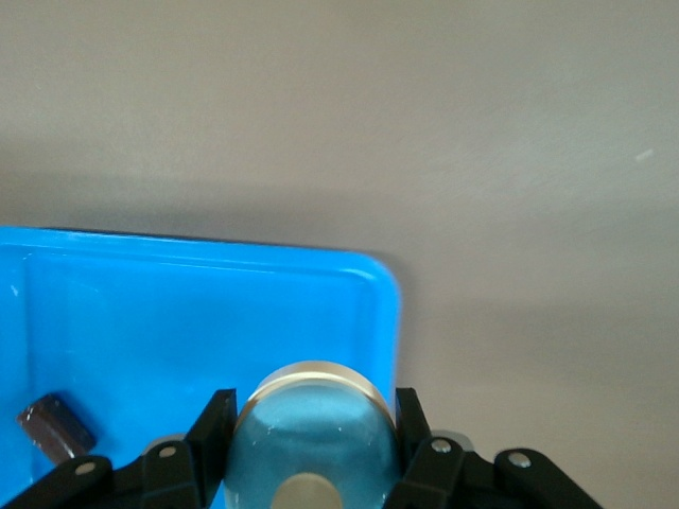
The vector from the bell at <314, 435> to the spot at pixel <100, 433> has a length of thirty-two centimetres.
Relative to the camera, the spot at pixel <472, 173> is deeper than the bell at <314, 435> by nineteen centimetres.
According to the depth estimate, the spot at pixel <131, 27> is thirty centimetres from the camera.
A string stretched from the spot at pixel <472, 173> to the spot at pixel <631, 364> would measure twenty centimetres.
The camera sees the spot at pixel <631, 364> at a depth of thirty-two centimetres.
